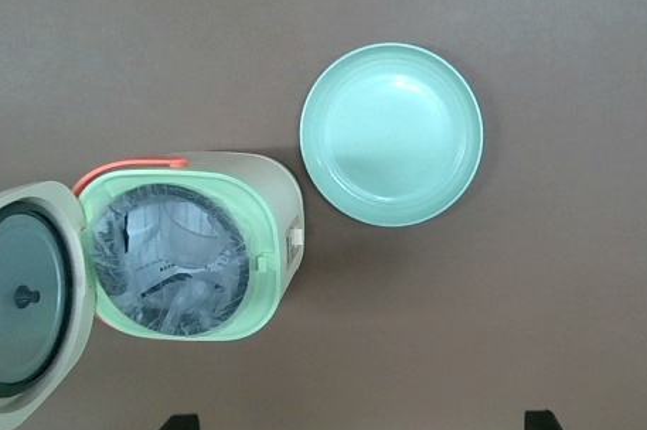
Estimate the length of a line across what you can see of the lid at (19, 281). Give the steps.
Real size ≈ 17.3 cm
Opposite edges: (19, 188), (19, 423)
Apparent size = 423 − 188 = 235 px
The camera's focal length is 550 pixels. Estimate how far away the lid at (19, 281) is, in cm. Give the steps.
Distance from the camera = focal length × real size ÷ apparent size = 550 × 17.3 ÷ 235 = 40.5 cm
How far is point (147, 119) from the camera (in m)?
0.625
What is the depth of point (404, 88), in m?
0.600
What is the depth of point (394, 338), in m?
0.687
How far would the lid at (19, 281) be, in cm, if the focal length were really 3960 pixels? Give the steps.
Distance from the camera = focal length × real size ÷ apparent size = 3960 × 17.3 ÷ 235 = 291.5 cm
